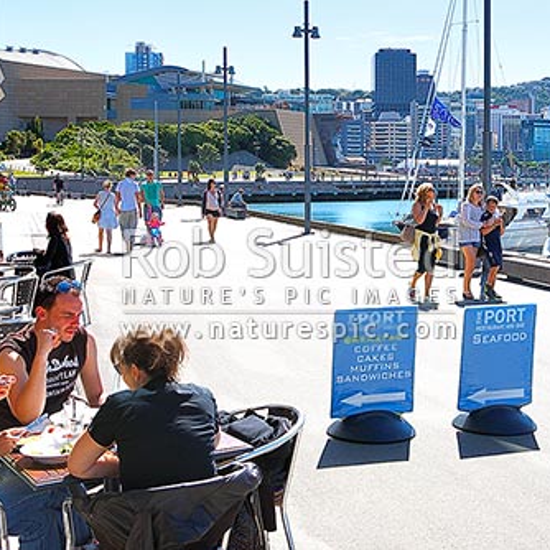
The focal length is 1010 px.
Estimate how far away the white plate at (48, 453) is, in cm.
435.4
